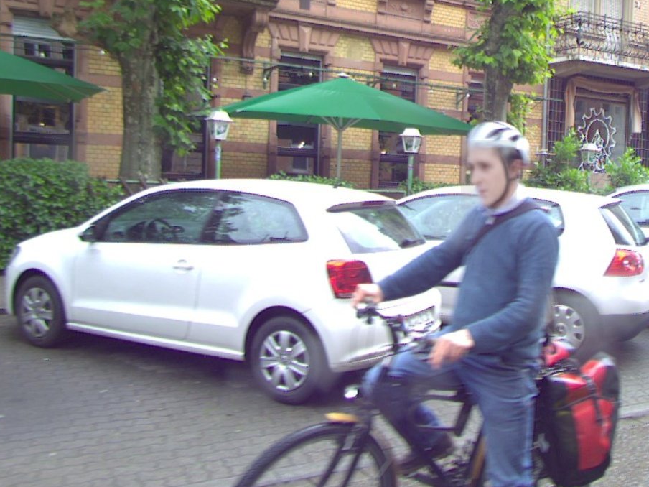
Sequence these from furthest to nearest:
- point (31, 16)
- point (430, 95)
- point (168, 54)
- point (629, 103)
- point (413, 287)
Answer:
point (629, 103) → point (430, 95) → point (31, 16) → point (168, 54) → point (413, 287)

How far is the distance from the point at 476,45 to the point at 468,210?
10118 mm

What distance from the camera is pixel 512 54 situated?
445 inches

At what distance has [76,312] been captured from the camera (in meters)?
5.93

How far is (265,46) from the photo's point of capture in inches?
561

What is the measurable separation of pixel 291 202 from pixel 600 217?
289cm

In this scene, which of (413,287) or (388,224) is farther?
(388,224)

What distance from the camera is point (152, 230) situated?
219 inches

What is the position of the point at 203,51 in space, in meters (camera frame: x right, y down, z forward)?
(-2.11, -3.29, 12.80)

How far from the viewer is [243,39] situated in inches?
551

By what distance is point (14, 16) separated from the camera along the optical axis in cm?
1261

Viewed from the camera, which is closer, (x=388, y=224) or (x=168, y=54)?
(x=388, y=224)

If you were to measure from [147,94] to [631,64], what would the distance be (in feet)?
40.8

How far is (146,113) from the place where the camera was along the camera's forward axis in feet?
34.7

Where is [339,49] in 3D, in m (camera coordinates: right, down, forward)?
(0.33, -3.94, 14.88)

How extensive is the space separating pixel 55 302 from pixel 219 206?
5.79 ft

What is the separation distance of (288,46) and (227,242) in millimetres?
10108

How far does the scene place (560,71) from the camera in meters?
17.2

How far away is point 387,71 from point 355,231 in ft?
37.3

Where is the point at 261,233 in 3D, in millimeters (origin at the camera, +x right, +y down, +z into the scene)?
(-420, -74, 5008)

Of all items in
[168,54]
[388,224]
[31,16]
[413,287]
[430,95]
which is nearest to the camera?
[413,287]

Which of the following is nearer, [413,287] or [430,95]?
[413,287]

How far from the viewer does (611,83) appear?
58.7 feet
